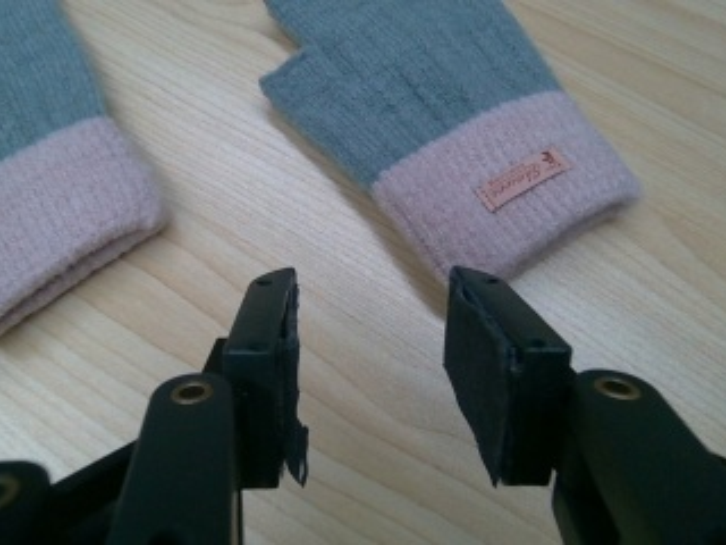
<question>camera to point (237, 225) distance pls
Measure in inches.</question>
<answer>Roughly 6.9 inches from the viewpoint.</answer>
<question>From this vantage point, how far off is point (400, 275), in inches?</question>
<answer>That's 6.8 inches.</answer>
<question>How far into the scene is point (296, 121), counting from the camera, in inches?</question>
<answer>7.2 inches from the camera.</answer>
